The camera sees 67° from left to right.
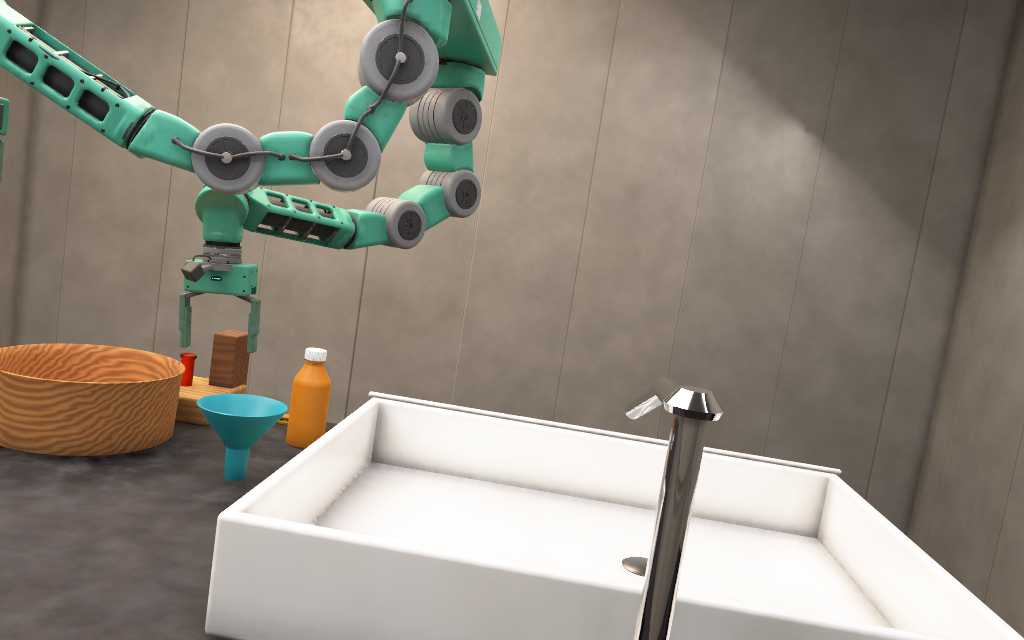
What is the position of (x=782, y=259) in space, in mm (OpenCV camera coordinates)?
(894, -200, 2582)

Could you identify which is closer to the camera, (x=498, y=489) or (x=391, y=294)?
(x=498, y=489)

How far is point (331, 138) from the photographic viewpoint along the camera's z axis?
1140mm

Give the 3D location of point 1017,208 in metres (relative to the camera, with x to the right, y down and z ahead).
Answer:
(1.479, -0.326, 2.286)

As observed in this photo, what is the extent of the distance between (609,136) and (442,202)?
1105 mm

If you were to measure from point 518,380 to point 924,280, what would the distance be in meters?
1.375

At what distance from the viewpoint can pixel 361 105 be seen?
115.4 centimetres

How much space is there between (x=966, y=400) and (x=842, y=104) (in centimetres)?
100.6

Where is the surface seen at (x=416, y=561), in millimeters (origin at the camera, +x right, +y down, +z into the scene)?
(-82, 207, 670)

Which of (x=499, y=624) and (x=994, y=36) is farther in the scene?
(x=994, y=36)

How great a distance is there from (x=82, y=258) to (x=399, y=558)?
257.1 cm

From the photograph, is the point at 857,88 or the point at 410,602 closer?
the point at 410,602

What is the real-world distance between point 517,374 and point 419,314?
39.6 centimetres

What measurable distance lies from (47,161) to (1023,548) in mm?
3248

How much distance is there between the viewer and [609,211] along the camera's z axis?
8.565 feet

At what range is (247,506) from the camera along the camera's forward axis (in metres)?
0.712

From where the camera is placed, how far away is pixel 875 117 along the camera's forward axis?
2.517 meters

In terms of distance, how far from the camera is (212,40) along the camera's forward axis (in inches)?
104.70

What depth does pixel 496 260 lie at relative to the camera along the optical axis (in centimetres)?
265.5

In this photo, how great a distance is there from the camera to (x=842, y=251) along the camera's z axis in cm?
256.5

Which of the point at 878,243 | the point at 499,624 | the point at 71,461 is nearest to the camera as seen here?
the point at 499,624

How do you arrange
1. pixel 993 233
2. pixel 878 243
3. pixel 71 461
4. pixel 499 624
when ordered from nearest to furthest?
pixel 499 624
pixel 71 461
pixel 993 233
pixel 878 243

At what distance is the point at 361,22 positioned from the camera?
261.5 cm
